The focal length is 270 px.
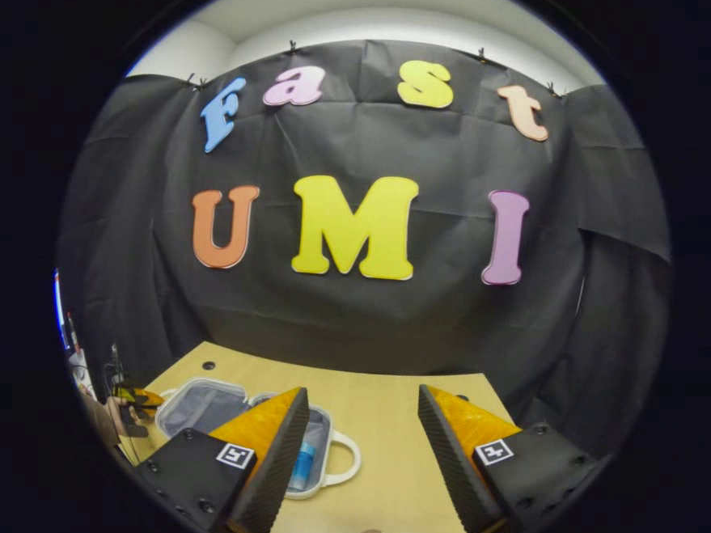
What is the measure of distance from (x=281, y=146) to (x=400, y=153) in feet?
1.249

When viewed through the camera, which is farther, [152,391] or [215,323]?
[215,323]

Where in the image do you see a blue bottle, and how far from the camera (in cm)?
(303,463), 37.7 cm

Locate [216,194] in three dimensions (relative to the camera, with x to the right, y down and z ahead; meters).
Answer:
(-0.484, -0.302, 0.816)

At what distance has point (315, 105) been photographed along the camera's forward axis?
73.8 cm

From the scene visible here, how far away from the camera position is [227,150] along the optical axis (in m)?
0.800

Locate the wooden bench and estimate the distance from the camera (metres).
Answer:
[402,467], 0.407 metres

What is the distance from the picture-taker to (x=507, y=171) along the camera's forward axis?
27.26 inches

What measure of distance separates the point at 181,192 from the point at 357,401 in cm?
105.2

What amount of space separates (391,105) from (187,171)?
0.789 meters

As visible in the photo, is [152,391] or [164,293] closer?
[152,391]

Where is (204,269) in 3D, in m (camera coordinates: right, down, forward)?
(-0.549, -0.003, 0.858)

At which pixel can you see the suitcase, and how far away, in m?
(205, 406), 0.513 m

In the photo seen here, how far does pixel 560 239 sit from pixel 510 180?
0.288 meters

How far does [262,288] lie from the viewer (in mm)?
830

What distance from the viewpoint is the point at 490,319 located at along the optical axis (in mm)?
753

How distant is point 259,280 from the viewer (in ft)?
2.723

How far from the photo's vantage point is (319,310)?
809 mm

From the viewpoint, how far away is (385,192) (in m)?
0.740

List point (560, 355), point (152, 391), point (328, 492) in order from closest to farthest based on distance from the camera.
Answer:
point (328, 492) < point (152, 391) < point (560, 355)
